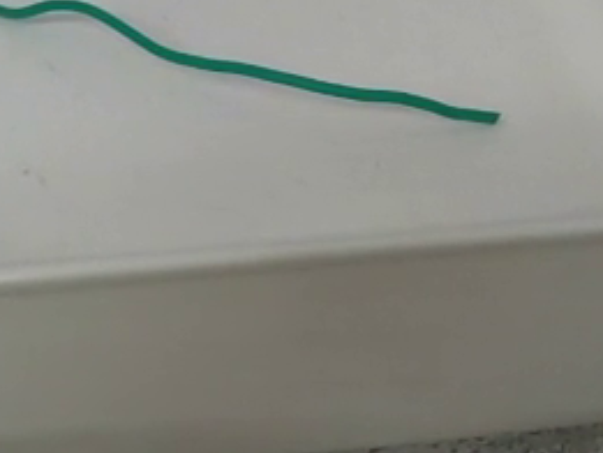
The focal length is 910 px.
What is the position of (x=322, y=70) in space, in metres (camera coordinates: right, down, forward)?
(0.006, -0.042, 0.244)

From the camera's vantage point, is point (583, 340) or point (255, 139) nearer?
point (583, 340)

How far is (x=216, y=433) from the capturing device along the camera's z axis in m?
0.152

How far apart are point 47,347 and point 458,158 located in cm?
13.0

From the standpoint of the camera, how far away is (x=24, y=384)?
5.08 inches

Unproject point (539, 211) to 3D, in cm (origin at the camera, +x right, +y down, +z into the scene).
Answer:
(5.6, -0.4, 21.3)

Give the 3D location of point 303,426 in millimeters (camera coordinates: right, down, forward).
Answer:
(0, 34, 154)

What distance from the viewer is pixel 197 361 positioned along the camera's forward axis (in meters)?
0.130

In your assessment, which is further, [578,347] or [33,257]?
[33,257]

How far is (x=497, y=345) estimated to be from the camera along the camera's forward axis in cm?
13.7

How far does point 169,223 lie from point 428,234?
0.107 m

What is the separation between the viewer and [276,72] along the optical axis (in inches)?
9.27

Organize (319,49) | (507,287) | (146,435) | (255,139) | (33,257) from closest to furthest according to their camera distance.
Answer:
(507,287)
(146,435)
(33,257)
(255,139)
(319,49)

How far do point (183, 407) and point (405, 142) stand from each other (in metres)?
0.108

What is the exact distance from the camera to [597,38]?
24.9 cm

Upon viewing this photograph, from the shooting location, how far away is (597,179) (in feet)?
0.720

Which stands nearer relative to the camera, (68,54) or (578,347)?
(578,347)

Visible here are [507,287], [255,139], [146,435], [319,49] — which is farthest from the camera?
[319,49]

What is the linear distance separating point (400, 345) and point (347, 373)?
11 mm

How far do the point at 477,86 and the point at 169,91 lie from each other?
0.081 meters

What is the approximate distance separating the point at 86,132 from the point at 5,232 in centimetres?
3.5

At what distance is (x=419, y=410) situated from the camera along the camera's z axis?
15.4cm

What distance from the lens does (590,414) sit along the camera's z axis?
16.5 cm
